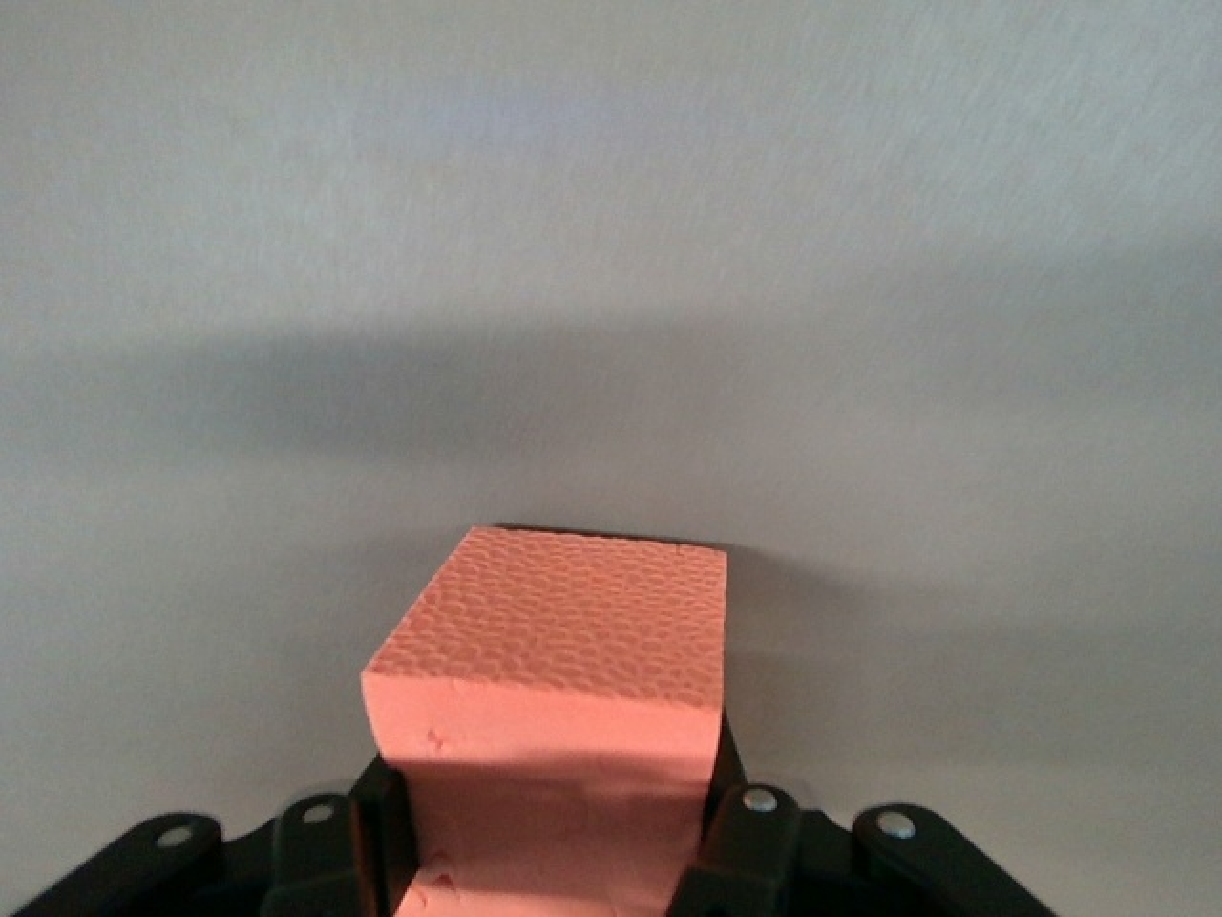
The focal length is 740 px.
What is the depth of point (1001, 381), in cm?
15.0
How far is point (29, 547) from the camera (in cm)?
20.3
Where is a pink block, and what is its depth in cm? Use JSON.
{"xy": [545, 686], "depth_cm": 11.2}
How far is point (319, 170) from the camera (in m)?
0.161
